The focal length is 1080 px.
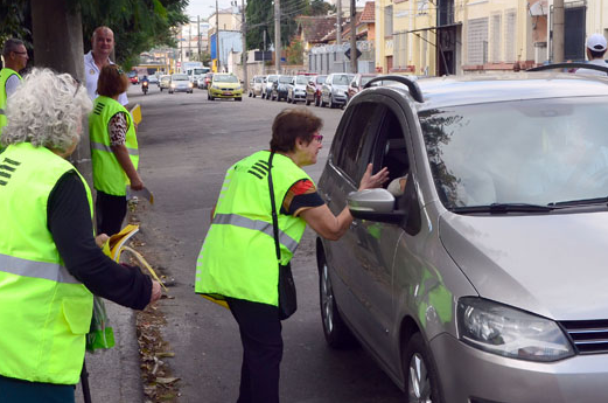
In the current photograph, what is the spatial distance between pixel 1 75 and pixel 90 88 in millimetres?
1512

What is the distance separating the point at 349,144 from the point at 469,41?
41.1 meters

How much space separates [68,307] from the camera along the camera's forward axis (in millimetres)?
3526

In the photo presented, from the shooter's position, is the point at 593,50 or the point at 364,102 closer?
the point at 364,102

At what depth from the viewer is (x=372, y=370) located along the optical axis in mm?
6530

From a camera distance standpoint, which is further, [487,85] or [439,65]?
[439,65]

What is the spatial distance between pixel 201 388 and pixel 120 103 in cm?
296

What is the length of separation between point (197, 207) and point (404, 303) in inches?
377

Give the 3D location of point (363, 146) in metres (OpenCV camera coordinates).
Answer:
(0.34, -0.32, 6.25)

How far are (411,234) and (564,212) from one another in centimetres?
70

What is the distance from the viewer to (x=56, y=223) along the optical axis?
3391 millimetres

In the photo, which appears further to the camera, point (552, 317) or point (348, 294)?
point (348, 294)

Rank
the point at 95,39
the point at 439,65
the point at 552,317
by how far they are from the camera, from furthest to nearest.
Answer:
the point at 439,65 → the point at 95,39 → the point at 552,317

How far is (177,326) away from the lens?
7851 millimetres

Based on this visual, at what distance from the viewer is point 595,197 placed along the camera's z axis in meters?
5.01

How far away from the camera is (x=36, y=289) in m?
3.44

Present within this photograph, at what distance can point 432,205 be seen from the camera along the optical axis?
196 inches

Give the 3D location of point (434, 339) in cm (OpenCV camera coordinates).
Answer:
(54, 57, 449)

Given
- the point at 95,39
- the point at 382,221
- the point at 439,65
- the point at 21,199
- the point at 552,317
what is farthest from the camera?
the point at 439,65

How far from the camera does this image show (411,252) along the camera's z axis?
16.2 feet

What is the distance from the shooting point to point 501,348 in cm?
418

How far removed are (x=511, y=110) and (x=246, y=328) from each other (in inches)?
68.8

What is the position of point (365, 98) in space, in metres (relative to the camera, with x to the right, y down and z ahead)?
(0.38, -0.63, 6.60)
